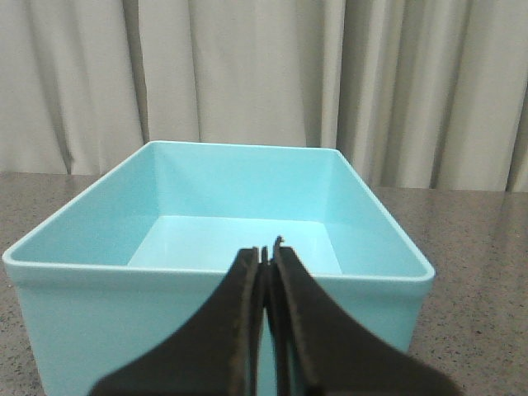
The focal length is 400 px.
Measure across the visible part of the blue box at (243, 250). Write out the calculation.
Physical size: about 23.6 cm
Edge pixels: (14, 283), (400, 228)
Apparent size = sqrt((400 - 14)^2 + (283 - 228)^2) = 390 px
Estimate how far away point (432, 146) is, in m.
0.71
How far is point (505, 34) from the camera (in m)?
0.64
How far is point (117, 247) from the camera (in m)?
0.38
